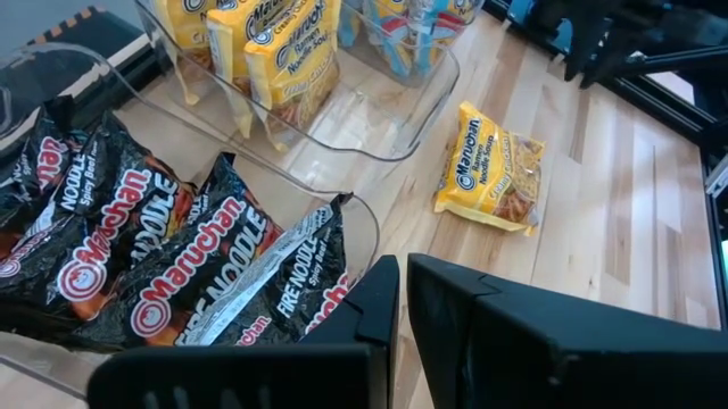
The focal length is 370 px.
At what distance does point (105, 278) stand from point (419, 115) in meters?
0.372

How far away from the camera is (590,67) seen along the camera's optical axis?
409mm

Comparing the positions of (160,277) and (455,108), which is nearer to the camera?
(160,277)

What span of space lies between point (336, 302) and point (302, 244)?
0.127ft

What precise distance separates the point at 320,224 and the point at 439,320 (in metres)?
0.143

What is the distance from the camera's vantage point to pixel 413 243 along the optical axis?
1.246ft

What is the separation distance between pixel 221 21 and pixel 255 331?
0.756ft

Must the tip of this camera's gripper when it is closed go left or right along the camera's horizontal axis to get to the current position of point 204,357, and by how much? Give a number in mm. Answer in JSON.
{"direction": "left", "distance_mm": 26}

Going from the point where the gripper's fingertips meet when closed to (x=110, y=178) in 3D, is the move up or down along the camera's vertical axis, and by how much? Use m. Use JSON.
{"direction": "up", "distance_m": 0.037}

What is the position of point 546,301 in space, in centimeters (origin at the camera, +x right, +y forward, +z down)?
(3.0, 6.1, 1.5)

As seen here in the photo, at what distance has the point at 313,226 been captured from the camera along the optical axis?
0.215 m

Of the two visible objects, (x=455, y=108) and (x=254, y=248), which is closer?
(x=254, y=248)

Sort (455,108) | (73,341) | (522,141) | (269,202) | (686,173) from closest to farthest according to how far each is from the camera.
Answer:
(73,341) < (269,202) < (522,141) < (455,108) < (686,173)

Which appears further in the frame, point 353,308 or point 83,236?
point 83,236

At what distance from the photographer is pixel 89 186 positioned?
21.4cm

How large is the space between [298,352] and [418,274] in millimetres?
61

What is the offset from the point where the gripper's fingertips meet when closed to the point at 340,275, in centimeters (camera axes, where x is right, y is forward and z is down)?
(-2.6, 10.3, 2.0)

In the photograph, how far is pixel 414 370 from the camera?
0.321 m

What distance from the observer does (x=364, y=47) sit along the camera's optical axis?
1.526 ft

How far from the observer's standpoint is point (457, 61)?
539mm

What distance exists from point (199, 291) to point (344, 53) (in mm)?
359

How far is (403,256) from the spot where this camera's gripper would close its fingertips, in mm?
263

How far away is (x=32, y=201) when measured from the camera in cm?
22.9

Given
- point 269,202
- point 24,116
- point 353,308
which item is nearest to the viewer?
point 353,308

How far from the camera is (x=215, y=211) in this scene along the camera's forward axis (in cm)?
23.7

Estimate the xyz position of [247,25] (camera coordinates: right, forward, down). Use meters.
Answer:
(-0.096, 0.292, -0.146)

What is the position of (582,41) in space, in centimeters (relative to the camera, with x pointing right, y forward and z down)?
(24.2, 40.9, -18.8)
